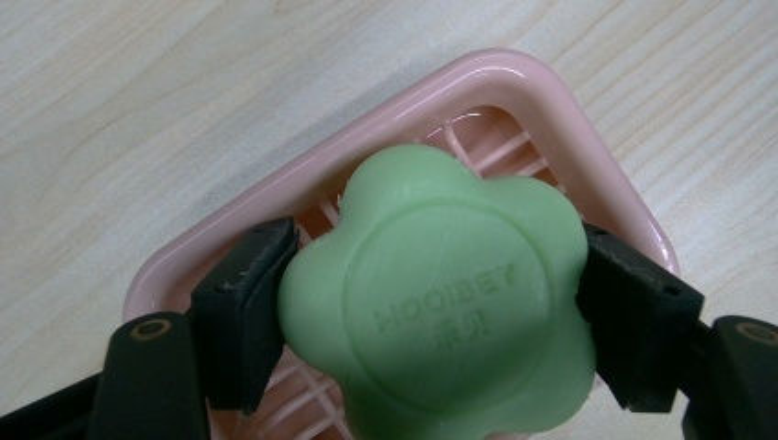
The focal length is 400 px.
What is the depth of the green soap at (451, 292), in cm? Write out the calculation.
Physical size ≈ 5.6 cm
Edges: (279, 292), (575, 292)
Size in pixels = 575 - 279 = 296 px
Distance from the camera = focal length × physical size / size in pixels = 400 × 5.6 / 296 = 7.6 cm
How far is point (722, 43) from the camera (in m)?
0.131
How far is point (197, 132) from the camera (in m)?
0.124
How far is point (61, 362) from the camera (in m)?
0.121
